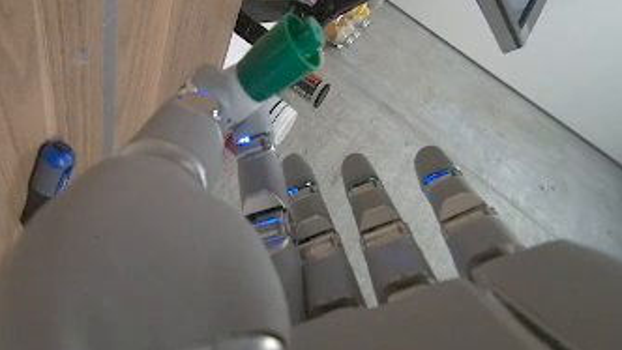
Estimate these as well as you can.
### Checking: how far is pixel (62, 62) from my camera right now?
About 356 mm

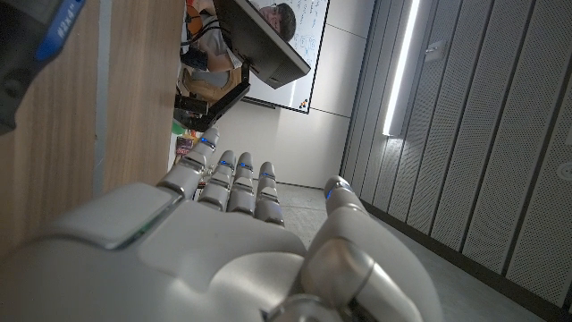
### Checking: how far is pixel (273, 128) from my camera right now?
About 2208 mm

